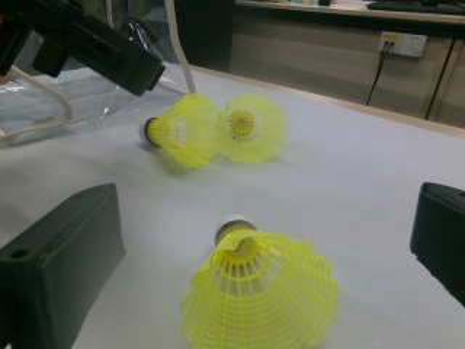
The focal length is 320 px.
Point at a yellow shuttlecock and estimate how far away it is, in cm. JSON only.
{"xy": [252, 118], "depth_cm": 29.0}
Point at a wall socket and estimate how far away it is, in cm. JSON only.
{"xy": [410, 42], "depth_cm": 122.2}
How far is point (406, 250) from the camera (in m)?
0.20
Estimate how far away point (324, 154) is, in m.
0.31
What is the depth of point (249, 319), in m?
0.15
